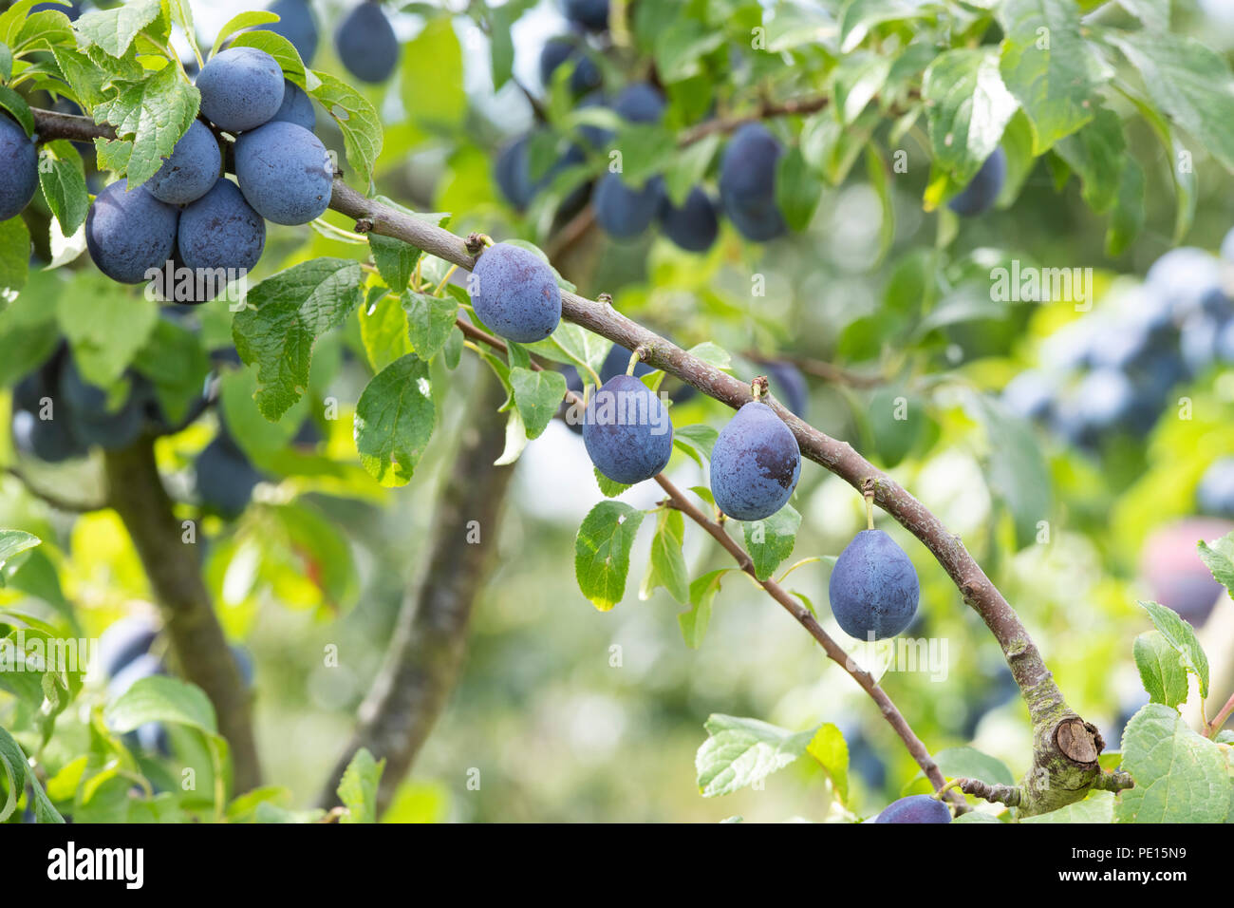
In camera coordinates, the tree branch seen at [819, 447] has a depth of 21.5 inches.
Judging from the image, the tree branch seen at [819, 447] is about 15.6 inches long.
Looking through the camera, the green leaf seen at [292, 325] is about 22.9 inches away.
